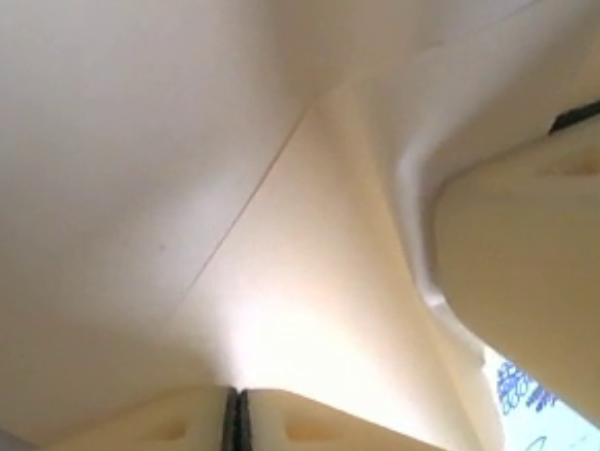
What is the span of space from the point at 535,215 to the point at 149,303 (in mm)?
41

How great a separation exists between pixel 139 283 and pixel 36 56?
0.027m

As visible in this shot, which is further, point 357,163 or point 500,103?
point 357,163

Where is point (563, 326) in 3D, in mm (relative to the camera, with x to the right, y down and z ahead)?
(22, 8, 71)

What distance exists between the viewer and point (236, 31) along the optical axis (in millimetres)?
85

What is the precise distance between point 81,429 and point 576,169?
0.056m

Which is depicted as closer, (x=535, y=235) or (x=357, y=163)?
(x=535, y=235)

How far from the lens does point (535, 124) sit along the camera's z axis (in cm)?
7.5

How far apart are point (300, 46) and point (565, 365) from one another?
43 millimetres

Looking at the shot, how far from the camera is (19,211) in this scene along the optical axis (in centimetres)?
7.5

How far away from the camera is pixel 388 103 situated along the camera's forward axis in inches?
3.69

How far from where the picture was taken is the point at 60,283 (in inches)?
3.15

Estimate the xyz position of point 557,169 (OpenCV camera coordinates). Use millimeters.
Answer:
(22, -5, 70)

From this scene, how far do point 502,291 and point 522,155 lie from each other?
0.012m

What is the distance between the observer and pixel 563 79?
0.256 ft

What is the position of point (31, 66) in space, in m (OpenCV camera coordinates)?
(-0.025, -0.015, 0.072)

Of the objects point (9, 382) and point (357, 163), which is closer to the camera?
point (9, 382)

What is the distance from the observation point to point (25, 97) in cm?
7.2

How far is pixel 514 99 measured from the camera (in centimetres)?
7.8

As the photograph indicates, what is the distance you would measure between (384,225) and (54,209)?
0.044m

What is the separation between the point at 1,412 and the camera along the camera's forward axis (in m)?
0.079
